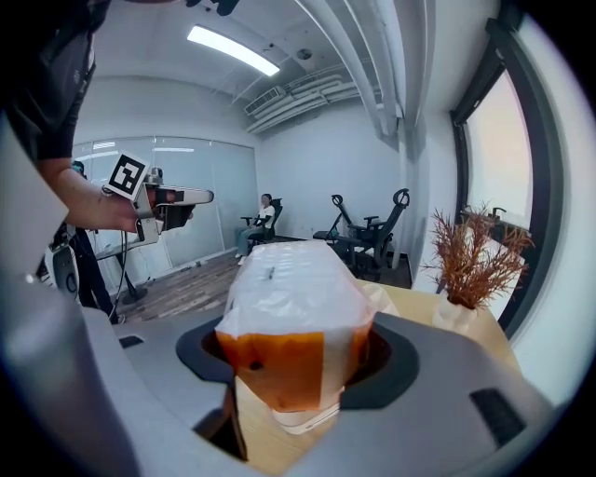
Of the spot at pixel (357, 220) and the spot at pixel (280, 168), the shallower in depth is the spot at pixel (357, 220).
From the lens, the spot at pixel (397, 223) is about 5 feet away.
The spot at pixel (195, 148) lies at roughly 7 feet from the camera.
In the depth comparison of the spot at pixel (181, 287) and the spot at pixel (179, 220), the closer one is the spot at pixel (179, 220).
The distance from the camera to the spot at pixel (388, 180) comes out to 6 feet.
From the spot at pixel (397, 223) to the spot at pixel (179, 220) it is 7 feet.
